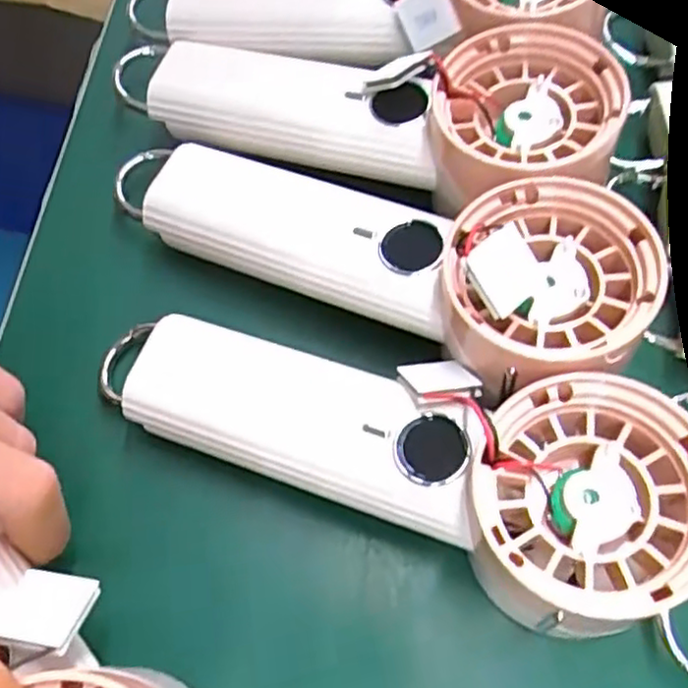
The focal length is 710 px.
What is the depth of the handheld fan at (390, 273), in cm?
24.0
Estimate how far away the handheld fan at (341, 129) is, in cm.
26.9
